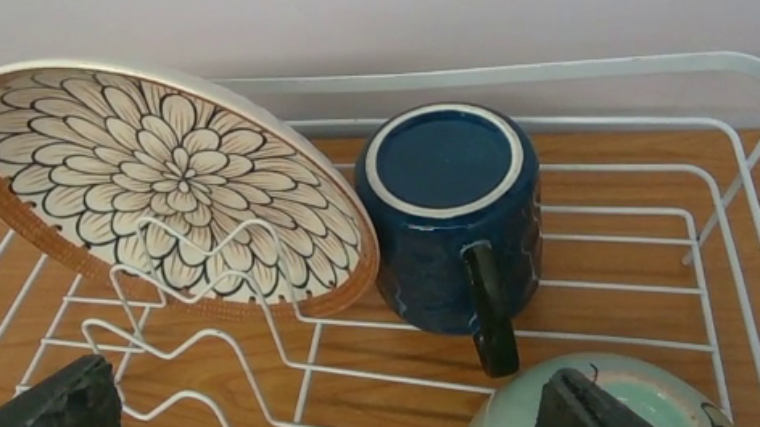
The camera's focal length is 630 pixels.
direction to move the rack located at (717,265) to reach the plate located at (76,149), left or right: left
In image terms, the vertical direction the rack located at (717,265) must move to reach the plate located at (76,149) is up.
